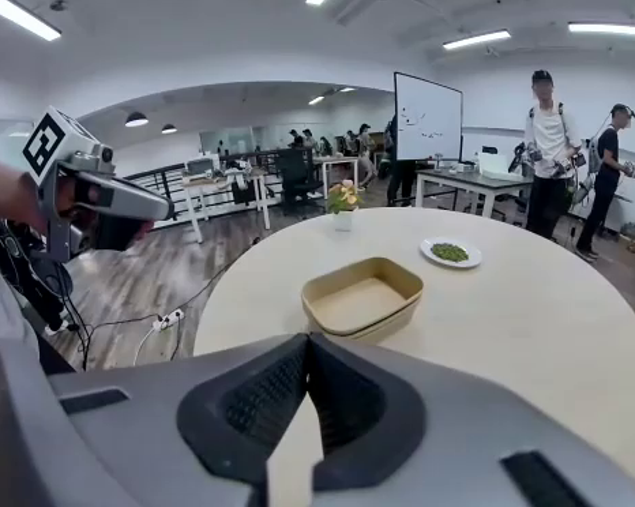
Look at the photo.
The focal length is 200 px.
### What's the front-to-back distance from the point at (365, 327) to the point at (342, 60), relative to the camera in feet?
about 8.9ft

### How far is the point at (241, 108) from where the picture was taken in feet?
about 12.2ft

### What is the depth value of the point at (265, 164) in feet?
about 11.3ft

